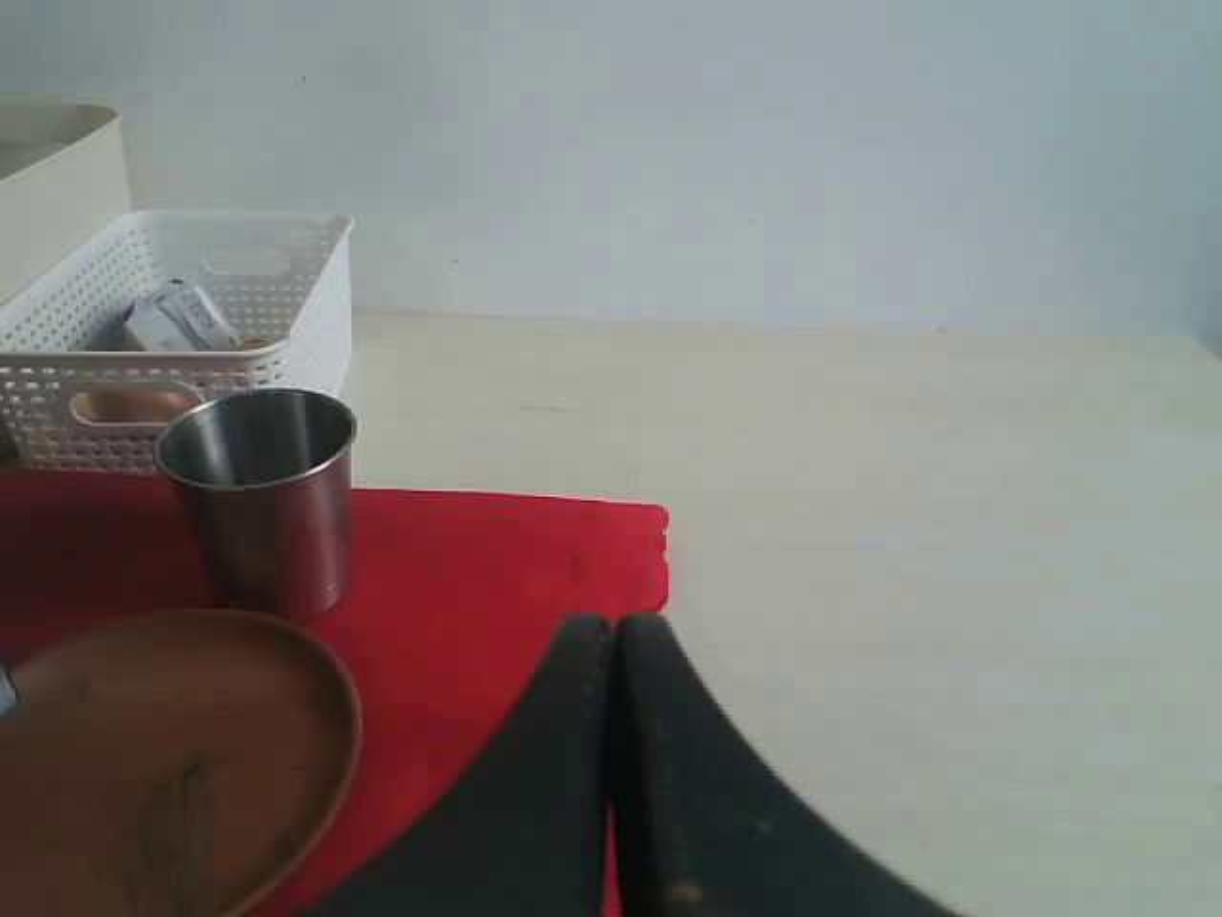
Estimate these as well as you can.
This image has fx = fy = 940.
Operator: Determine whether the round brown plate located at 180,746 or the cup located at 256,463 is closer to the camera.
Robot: It looks like the round brown plate is nearer.
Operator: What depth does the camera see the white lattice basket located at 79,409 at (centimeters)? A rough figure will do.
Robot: Maybe 45 cm.
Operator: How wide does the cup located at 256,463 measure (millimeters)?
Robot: Somewhere near 63 mm.
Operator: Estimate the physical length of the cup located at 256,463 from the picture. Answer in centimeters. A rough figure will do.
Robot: around 9 cm
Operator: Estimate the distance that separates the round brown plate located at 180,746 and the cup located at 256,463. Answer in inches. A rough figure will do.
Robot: Roughly 5 in.
